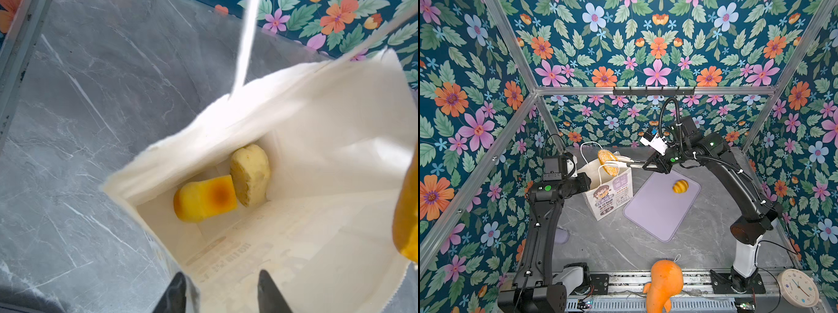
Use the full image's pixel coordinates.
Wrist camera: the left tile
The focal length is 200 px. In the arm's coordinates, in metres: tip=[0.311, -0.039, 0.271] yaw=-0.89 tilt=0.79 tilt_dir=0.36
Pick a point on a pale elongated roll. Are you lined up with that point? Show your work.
Pale elongated roll: pixel (251, 174)
Spot straight below the gripper: (170, 244)
Gap right in the picture ≈ 0.094 m
Gap up in the picture ≈ 0.091 m
Picture right, in the arm's axes = (cos(yaw), sin(yaw)) = (cos(-0.89), sin(-0.89)) = (0.629, -0.777)
Picture up, in the arm's axes = (-sin(yaw), cos(yaw)) = (0.777, 0.629)
Move = gap right · picture right + gap up · picture up = 0.094 · (0.629, -0.777) + 0.091 · (0.777, 0.629) = (0.130, -0.016) m
Target = tip + move = (0.311, -0.039) + (0.130, -0.016) = (0.441, -0.055) m
Length of the move = √(0.130² + (-0.016)²) = 0.131 m
Lined up (within 0.02 m)? 0.131 ≥ 0.02, so no
